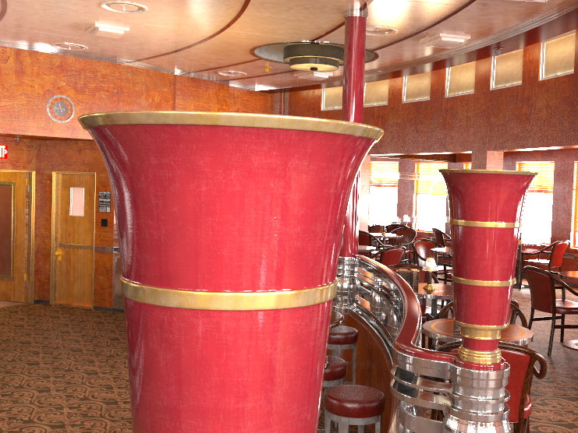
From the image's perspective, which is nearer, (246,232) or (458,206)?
(246,232)

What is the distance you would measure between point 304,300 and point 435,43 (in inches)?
284

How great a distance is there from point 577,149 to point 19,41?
8439 millimetres

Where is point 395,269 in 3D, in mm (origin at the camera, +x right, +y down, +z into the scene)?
(994, 494, 6444)

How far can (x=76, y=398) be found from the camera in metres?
6.15

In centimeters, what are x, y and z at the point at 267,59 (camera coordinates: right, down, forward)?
(-28, -213, 937)

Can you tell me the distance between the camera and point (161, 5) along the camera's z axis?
6.67 metres

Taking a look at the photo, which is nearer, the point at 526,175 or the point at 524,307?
the point at 526,175

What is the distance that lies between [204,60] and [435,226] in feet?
18.9

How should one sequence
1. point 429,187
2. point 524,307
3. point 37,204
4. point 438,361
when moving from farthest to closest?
point 429,187 → point 37,204 → point 524,307 → point 438,361

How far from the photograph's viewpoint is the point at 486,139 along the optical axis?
29.5 feet

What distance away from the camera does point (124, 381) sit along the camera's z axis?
262 inches

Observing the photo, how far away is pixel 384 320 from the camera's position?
5.58 meters

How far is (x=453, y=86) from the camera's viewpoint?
9723mm

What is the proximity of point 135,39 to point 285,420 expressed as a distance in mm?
8142

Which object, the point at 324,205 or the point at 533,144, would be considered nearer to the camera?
the point at 324,205

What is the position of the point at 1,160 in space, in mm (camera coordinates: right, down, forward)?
(-4023, -781, 9887)

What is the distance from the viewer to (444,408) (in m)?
2.76

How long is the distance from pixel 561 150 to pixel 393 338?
7.70 metres

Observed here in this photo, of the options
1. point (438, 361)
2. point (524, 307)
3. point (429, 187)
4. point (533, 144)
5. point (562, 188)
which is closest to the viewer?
point (438, 361)

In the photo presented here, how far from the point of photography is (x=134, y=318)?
84 centimetres

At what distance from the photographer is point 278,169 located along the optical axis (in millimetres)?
765

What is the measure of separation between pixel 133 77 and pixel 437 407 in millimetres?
8409
